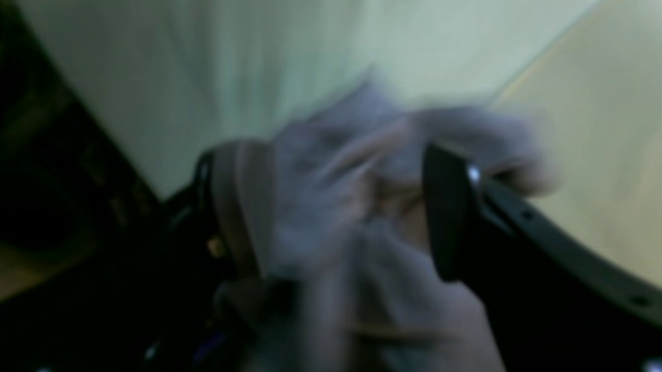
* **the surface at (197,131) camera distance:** 9 inches
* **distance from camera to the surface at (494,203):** 3 inches
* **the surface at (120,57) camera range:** 9 inches
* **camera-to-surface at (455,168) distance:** 3 inches
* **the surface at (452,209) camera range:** 4 inches
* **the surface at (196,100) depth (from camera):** 9 inches
